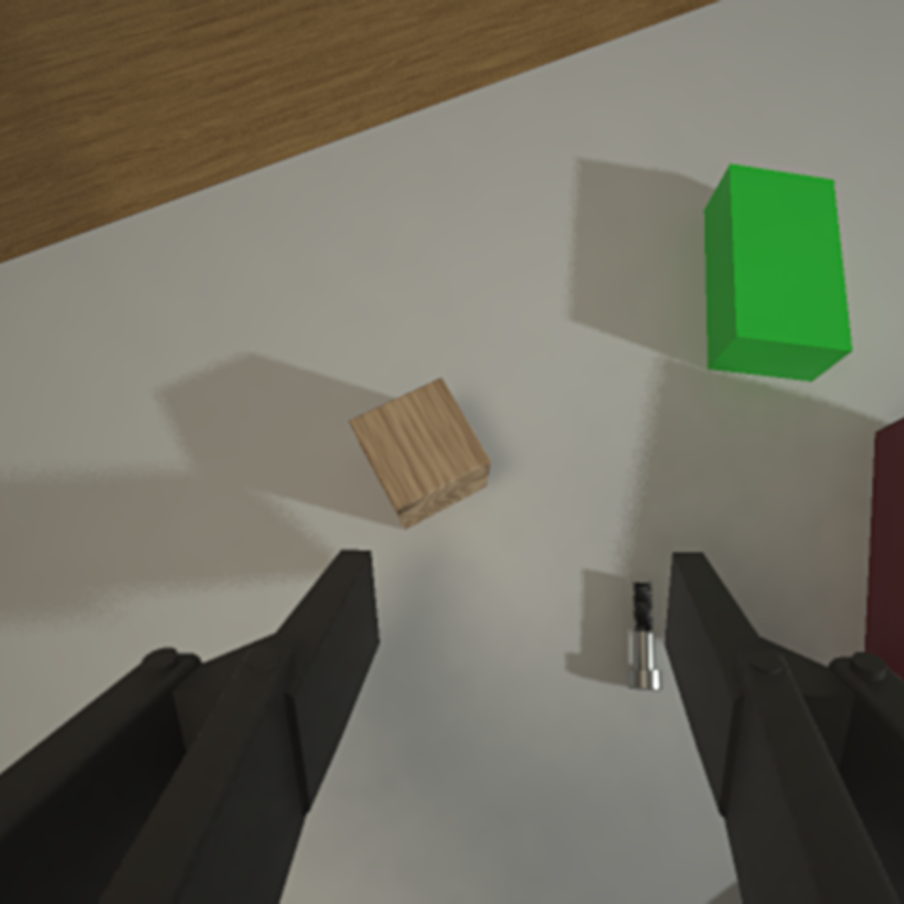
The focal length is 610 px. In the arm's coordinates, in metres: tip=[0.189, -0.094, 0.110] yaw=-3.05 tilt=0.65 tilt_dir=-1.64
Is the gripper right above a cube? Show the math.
Cube: at (422, 452)
Spot straight below the gripper: (508, 610)
Offset right in the image ≈ -0.024 m
Offset up in the image ≈ 0.035 m
Image right, in the arm's axes = (cos(yaw), sin(yaw)) = (cos(-3.05), sin(-3.05)) = (-0.996, -0.091)
Image up, in the arm's axes = (-sin(yaw), cos(yaw)) = (0.091, -0.996)
Move = offset right · image right + offset up · image up = -0.024 · (-0.996, -0.091) + 0.035 · (0.091, -0.996) = (0.027, -0.033) m
New position = tip + move = (0.189, -0.094) + (0.027, -0.033) = (0.216, -0.127) m
Length of the move = √(0.027² + (-0.033)²) = 0.043 m
Lined up (within 0.02 m)? 0.043 ≥ 0.02, so no
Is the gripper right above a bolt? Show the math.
Bolt: at (643, 641)
Spot straight below the gripper: (508, 610)
Offset right in the image ≈ 0.036 m
Offset up in the image ≈ -0.008 m
Image right, in the arm's axes = (cos(yaw), sin(yaw)) = (cos(-3.05), sin(-3.05)) = (-0.996, -0.091)
Image up, in the arm's axes = (-sin(yaw), cos(yaw)) = (0.091, -0.996)
Move = offset right · image right + offset up · image up = 0.036 · (-0.996, -0.091) + (-0.008) · (0.091, -0.996) = (-0.037, 0.005) m
New position = tip + move = (0.189, -0.094) + (-0.037, 0.005) = (0.152, -0.089) m
Length of the move = √((-0.037)² + 0.005²) = 0.037 m
Lined up (within 0.02 m)? 0.037 ≥ 0.02, so no
